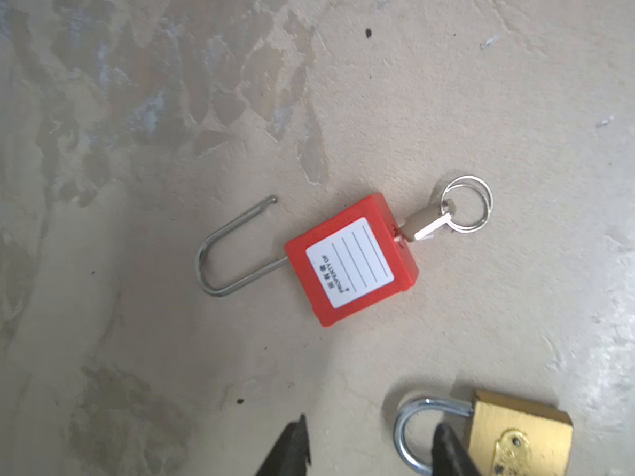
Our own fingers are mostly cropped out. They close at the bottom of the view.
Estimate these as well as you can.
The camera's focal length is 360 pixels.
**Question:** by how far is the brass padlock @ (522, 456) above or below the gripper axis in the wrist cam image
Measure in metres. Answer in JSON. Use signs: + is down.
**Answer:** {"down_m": 0.054}

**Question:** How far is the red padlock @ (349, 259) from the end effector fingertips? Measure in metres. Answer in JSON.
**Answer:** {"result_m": 0.070}

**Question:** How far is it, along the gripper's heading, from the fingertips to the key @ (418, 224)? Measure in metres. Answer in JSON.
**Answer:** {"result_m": 0.083}

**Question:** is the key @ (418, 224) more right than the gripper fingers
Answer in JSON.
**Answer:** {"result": true}

